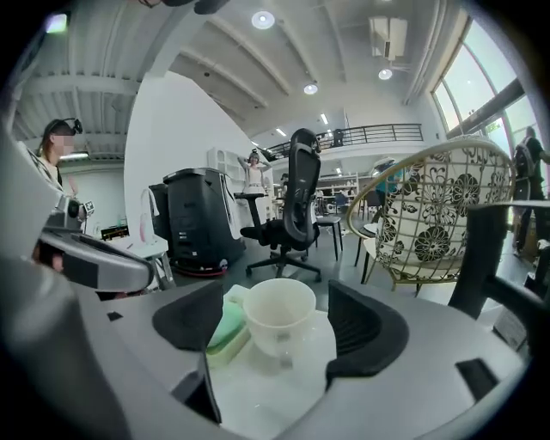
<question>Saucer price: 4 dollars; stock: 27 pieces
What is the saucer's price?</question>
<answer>The saucer's price is 4 dollars.</answer>
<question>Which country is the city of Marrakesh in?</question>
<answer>Morocco</answer>
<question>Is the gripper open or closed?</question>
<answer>Open</answer>
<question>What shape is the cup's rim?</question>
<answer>Round</answer>
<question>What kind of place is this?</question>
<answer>A large indoor workspace</answer>
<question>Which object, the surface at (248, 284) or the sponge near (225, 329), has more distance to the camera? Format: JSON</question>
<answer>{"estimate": "surface at (248, 284)"}</answer>
